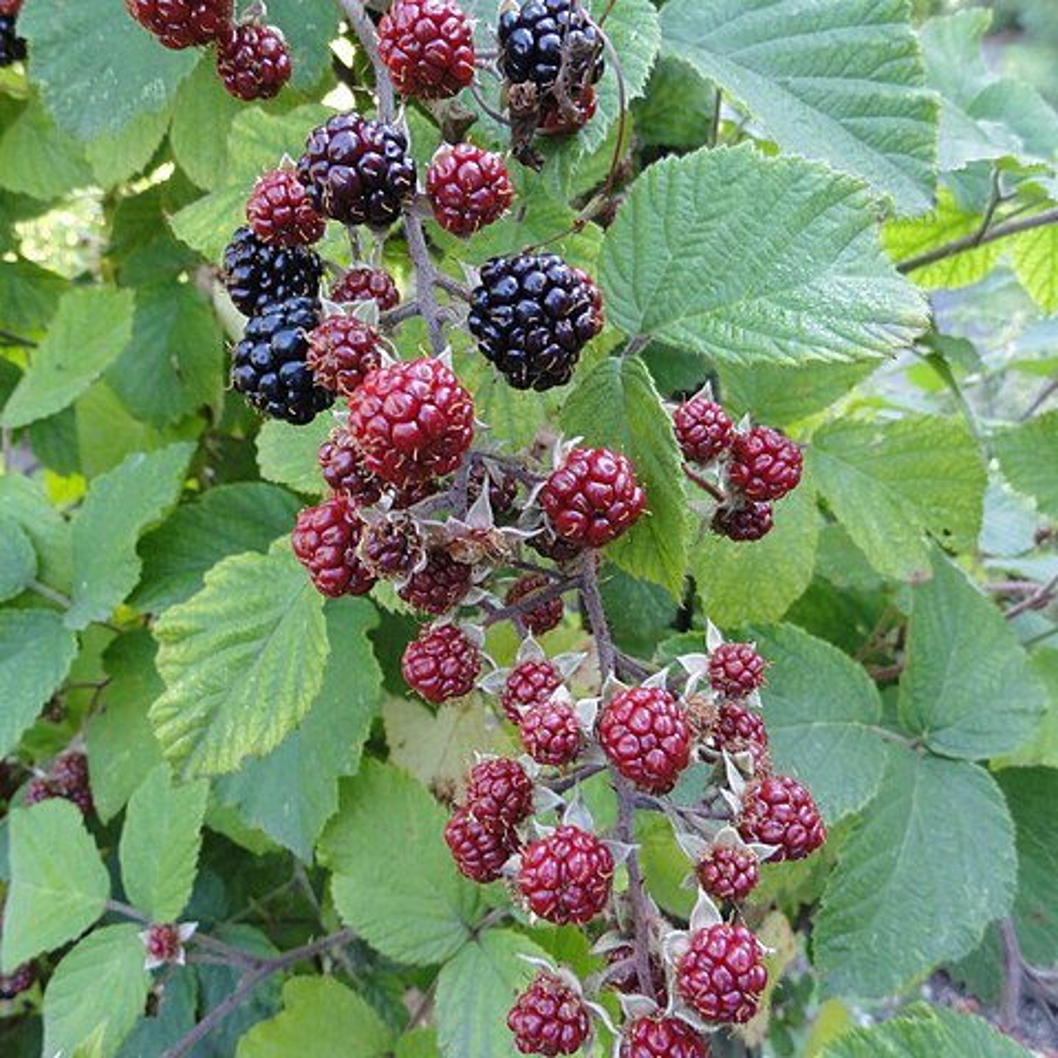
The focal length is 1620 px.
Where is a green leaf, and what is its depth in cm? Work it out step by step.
Position in the image: (763, 285)
Opposite edges: (609, 230), (924, 300)
Size in the image = sqrt((924 - 609)**2 + (300 - 230)**2) = 323 px
Real size ~ 5.0 cm
Distance from the camera = focal length * real size / size in the image = 1620 * 5.0 / 323 = 25.1 cm
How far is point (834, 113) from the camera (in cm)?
29.5
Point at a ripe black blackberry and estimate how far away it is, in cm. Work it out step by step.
Position in the image: (534, 318)
Opposite edges: (525, 254), (543, 389)
Size in the image = sqrt((543 - 525)**2 + (389 - 254)**2) = 136 px
Real size ~ 1.9 cm
Distance from the camera = focal length * real size / size in the image = 1620 * 1.9 / 136 = 22.6 cm
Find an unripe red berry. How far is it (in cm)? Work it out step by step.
Position in the image: (413, 422)
Opposite edges: (364, 463), (457, 380)
Size in the image = sqrt((457 - 364)**2 + (463 - 380)**2) = 125 px
Real size ~ 1.6 cm
Distance from the camera = focal length * real size / size in the image = 1620 * 1.6 / 125 = 20.7 cm
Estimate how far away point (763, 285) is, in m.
0.25
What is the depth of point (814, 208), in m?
0.25
